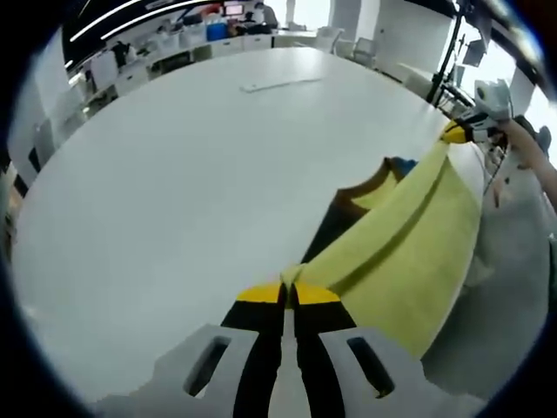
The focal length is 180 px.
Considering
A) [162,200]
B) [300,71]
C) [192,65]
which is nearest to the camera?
[162,200]

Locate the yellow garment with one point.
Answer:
(409, 252)

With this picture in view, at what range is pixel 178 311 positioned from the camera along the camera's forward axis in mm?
137

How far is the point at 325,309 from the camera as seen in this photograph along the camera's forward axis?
79mm

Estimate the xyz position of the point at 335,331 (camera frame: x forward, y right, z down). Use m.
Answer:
(0.061, 0.020, 0.051)

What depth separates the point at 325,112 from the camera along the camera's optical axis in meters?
0.340

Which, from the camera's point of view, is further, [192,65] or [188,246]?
[192,65]

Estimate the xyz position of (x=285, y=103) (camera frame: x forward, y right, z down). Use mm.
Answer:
(353, 0, -219)

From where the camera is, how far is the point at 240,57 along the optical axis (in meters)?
0.650

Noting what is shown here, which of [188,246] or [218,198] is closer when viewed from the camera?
[188,246]

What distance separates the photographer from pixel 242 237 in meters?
0.187

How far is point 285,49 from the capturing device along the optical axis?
801mm

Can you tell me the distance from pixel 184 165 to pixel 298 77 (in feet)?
1.456

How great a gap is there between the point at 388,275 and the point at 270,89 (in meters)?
0.458

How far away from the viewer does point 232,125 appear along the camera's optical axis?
0.971 feet

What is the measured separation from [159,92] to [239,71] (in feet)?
0.942

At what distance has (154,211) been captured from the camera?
0.195 m

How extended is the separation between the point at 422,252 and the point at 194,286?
0.252 m
